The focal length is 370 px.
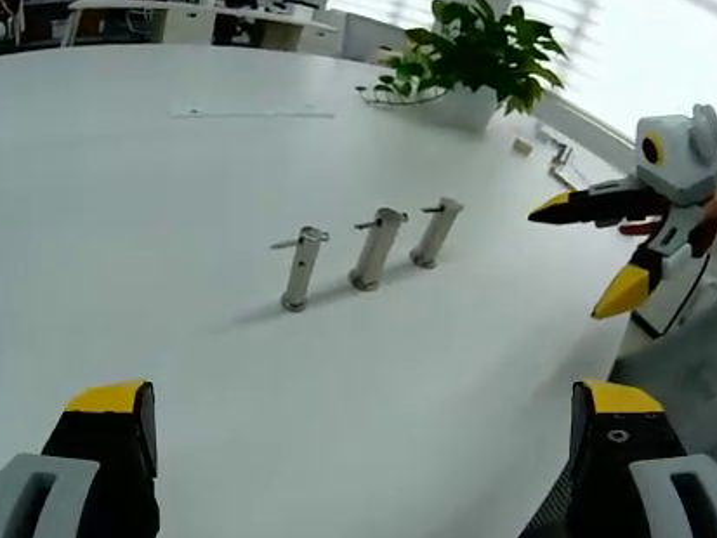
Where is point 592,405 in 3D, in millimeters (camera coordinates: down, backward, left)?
(42, -86, -67)

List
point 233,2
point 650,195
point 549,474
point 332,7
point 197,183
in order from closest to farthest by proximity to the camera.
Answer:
point 549,474
point 650,195
point 197,183
point 233,2
point 332,7

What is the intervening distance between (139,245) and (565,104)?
2.522m

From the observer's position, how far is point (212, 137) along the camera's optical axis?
0.413 meters

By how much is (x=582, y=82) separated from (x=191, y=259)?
2.526 metres

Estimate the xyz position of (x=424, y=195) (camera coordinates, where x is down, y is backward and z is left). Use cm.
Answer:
(-9.4, -45.9, -8.5)

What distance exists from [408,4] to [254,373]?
3513 millimetres

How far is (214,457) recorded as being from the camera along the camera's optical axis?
16.0cm

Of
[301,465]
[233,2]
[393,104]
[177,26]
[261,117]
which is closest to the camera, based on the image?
[301,465]

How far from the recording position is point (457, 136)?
0.776 metres

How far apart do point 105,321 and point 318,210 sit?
22.6cm

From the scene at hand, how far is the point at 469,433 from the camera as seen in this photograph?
0.215 metres

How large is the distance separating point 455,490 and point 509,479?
0.040m

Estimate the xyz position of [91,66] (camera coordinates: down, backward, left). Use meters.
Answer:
(-0.395, -0.517, 0.554)

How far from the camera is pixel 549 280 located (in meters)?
0.394

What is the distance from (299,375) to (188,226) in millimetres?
159

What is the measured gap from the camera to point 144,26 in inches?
112.01

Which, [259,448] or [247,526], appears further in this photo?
[259,448]

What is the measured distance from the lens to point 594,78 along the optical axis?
1.765 meters

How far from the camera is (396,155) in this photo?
0.544 metres

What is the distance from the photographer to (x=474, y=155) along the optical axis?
69.4cm

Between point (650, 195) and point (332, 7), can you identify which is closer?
point (650, 195)

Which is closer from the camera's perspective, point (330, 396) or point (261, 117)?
point (330, 396)
